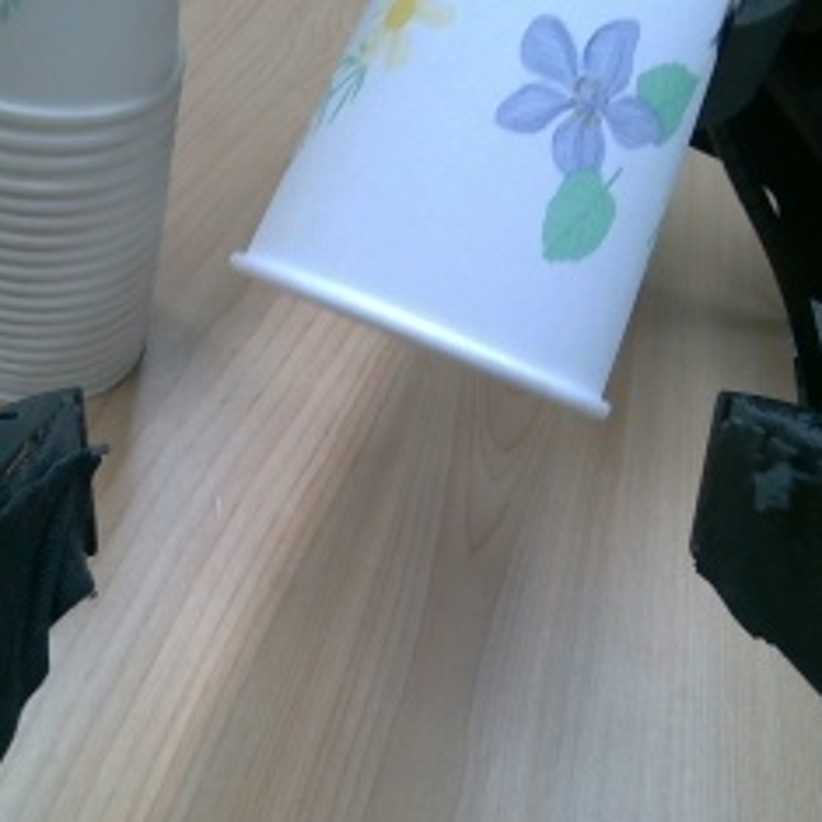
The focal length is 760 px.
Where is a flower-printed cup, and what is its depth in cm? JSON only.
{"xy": [470, 201], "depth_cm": 10.4}
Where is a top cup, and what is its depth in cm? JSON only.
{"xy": [22, 54], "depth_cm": 15.2}
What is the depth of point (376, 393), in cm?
27.5
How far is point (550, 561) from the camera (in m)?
0.250
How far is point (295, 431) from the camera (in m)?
0.255
